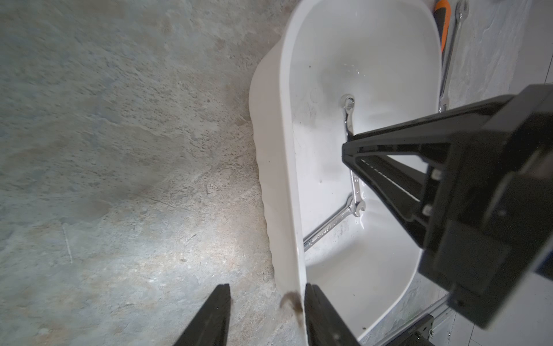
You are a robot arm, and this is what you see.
- Order the point at (478, 289) and the point at (144, 330) by distance to the camera: which is closest? Answer in a sentence.
- It looks like the point at (478, 289) is nearer.
- Determine whether the point at (307, 169) is positioned at a distance of less than 300 mm from the camera. Reply YES or NO.
- YES
- Depth to the point at (441, 231), please. Give it in millimetres. Tell me briefly.
- Depth: 93 mm.
- what depth is the point at (63, 234) at
Give it in millimetres. Answer in a sentence.
- It's 110 mm away.
- The point at (346, 198) is how far from the camera (millimetres)? Tell me briefly.
- About 218 mm from the camera.
